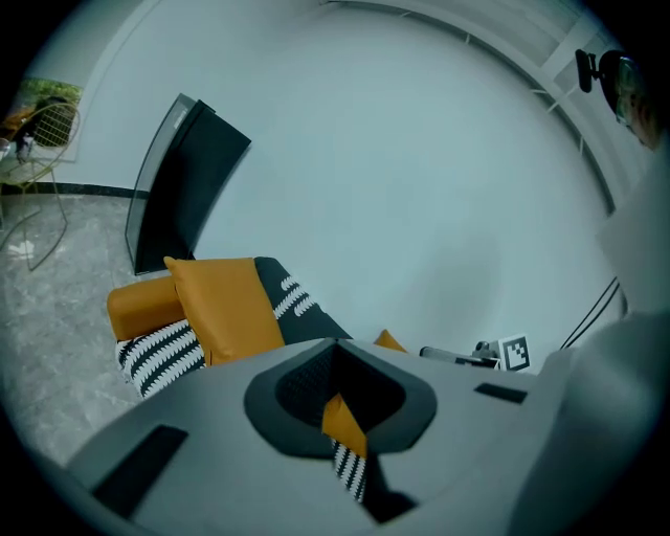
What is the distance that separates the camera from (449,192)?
559 millimetres

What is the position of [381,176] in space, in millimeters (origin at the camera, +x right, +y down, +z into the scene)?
(199, -378, 616)

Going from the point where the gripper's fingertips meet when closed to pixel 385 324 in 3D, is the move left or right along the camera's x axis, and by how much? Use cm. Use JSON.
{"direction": "right", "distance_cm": 22.0}

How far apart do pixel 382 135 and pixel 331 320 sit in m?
0.89

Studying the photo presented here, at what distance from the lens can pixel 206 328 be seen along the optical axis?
334 millimetres

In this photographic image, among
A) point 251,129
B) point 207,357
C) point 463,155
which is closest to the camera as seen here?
point 207,357

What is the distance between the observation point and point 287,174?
0.70m

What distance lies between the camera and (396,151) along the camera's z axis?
0.59 meters

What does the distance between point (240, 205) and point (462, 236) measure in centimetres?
112.0

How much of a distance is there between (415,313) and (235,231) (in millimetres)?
1023

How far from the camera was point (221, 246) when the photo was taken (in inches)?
33.16

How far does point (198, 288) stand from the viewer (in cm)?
34.8

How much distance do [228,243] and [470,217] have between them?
1.25 m

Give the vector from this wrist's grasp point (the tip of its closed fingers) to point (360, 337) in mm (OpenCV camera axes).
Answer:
(112, 293, 593)

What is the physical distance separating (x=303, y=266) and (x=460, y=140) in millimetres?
966

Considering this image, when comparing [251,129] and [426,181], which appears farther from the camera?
[251,129]

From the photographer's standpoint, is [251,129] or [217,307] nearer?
[217,307]

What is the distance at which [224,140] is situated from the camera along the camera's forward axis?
57.4 cm

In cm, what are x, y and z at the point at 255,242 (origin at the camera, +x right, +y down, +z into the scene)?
(-41.8, -11.6, 78.1)

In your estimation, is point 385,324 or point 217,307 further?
point 385,324

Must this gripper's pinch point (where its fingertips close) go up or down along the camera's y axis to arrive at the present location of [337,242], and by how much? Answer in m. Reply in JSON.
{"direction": "up", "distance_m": 0.150}

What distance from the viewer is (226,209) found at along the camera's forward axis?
81.2 cm

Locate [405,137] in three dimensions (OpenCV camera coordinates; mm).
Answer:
(318, -573, 568)

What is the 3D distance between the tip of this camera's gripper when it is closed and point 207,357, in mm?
474

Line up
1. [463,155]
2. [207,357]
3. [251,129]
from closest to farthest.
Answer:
[207,357], [463,155], [251,129]

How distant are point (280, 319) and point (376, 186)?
72.8 centimetres

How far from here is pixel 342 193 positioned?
66.0cm
